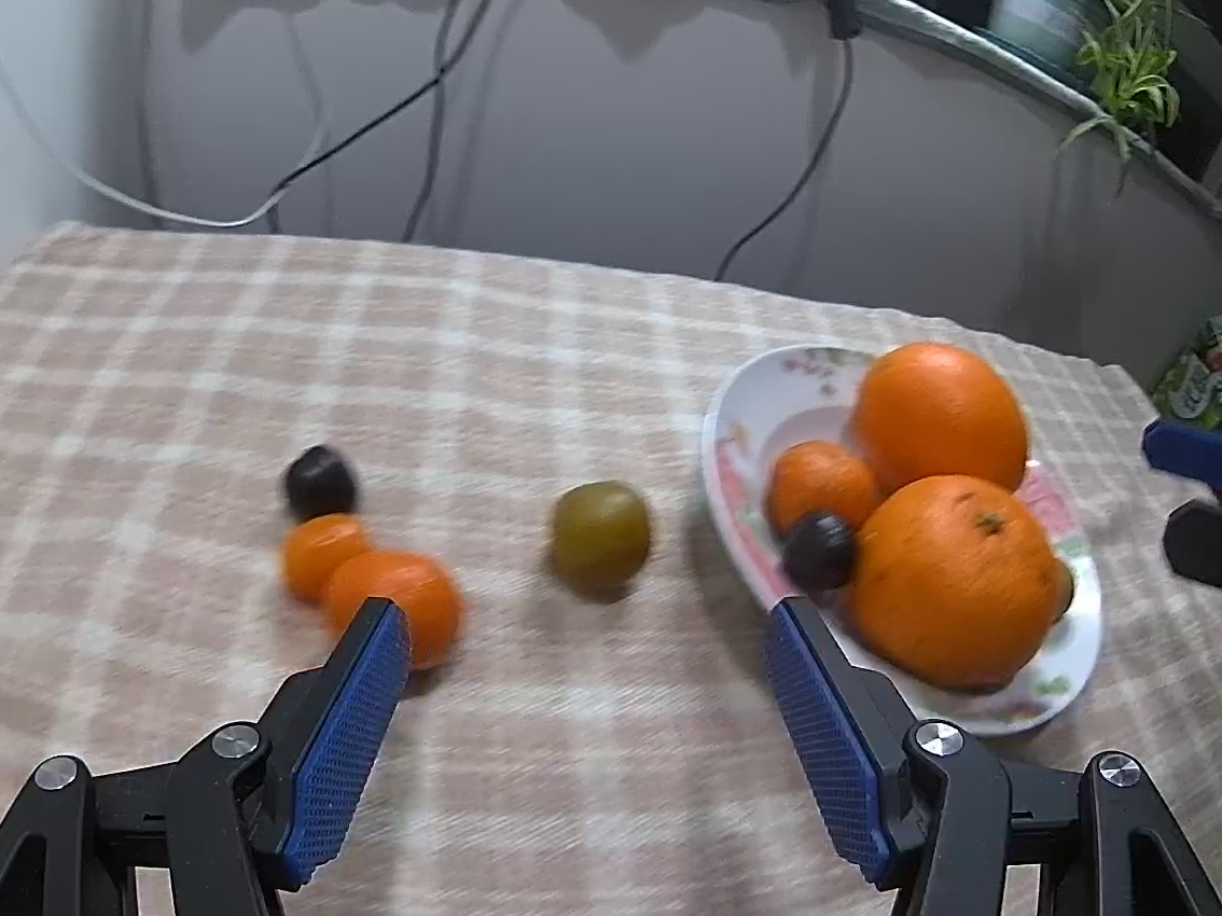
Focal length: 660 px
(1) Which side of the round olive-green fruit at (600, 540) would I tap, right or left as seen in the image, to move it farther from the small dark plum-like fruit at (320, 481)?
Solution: left
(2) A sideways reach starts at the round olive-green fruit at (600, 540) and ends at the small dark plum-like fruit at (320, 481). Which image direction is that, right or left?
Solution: left
